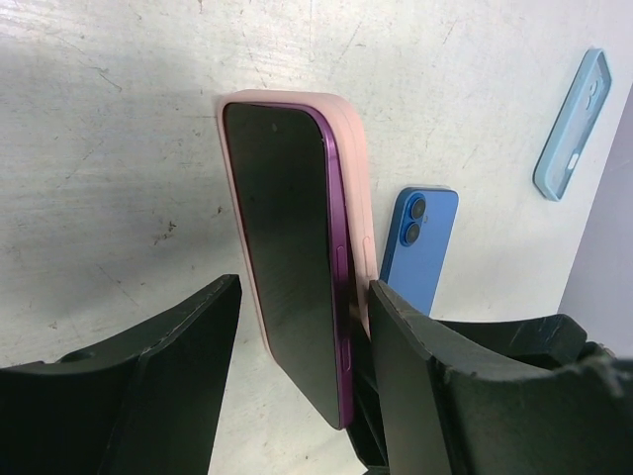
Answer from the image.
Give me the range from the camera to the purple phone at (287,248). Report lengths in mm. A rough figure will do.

158

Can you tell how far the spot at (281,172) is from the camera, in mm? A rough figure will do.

141

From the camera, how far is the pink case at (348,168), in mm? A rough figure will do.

121

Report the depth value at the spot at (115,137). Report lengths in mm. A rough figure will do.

146

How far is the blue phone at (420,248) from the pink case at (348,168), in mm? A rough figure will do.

186

